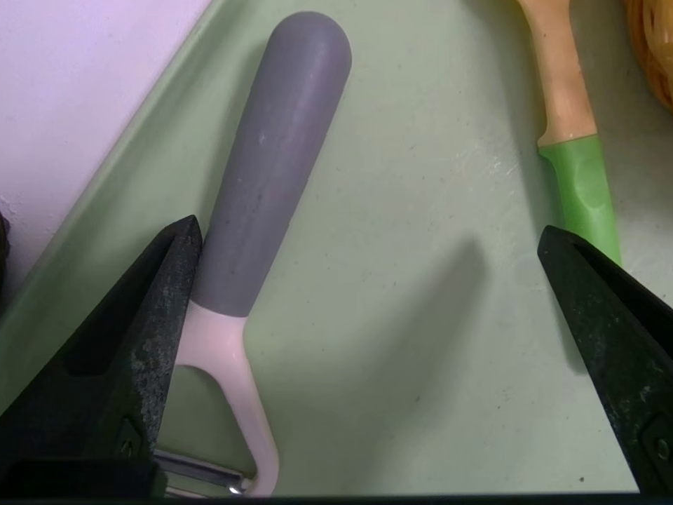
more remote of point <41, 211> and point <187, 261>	point <41, 211>
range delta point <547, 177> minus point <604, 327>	2.1 inches
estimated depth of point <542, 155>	5.6 inches
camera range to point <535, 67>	5.8 inches
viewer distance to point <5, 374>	5.0 inches
